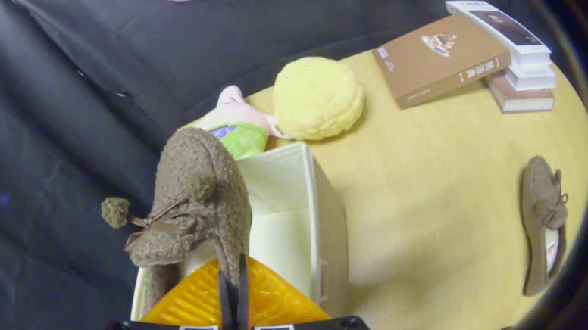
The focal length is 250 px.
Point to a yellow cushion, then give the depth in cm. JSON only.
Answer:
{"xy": [317, 98], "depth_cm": 36.8}

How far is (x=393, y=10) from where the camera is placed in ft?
1.764

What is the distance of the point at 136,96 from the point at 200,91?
0.208m

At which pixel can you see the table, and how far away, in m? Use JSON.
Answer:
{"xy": [426, 199], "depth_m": 0.321}

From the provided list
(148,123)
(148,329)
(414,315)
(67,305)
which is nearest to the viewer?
(148,329)

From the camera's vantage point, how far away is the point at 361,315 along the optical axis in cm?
26.3

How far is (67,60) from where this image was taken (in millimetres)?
429

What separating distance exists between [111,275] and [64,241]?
0.201 m

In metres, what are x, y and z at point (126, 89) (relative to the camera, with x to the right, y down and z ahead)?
(-0.492, -0.270, 0.597)

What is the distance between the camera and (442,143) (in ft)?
1.144

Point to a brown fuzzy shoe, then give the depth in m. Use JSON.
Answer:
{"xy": [198, 199], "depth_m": 0.129}

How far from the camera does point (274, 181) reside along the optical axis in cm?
28.7

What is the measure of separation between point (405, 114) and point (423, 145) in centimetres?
7.7

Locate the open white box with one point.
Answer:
(331, 230)

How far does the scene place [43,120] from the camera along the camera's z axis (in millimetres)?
400

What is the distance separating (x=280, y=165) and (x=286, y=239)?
0.145 meters

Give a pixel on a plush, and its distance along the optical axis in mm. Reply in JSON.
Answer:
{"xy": [239, 125], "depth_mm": 406}

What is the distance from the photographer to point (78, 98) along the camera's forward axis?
484 mm

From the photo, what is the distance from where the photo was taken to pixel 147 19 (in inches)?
18.40

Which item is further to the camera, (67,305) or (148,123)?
(148,123)

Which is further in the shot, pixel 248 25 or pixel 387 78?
pixel 248 25

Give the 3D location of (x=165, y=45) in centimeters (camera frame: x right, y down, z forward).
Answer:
(-33.4, -38.6, 54.7)
